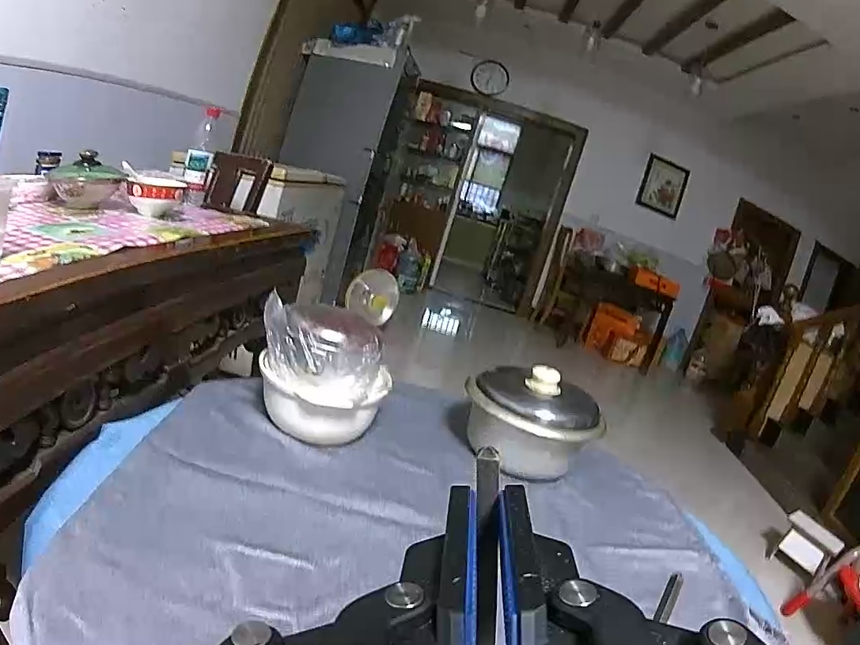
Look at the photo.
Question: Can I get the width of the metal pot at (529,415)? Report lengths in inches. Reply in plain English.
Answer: For the metal pot at (529,415), the width is 7.8 inches.

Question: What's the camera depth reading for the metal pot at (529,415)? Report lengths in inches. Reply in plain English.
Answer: The metal pot at (529,415) is at a depth of 25.4 inches.

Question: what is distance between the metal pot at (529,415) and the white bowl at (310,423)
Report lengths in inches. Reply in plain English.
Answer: Straight-line distance, the metal pot at (529,415) to the white bowl at (310,423): 11.2 inches.

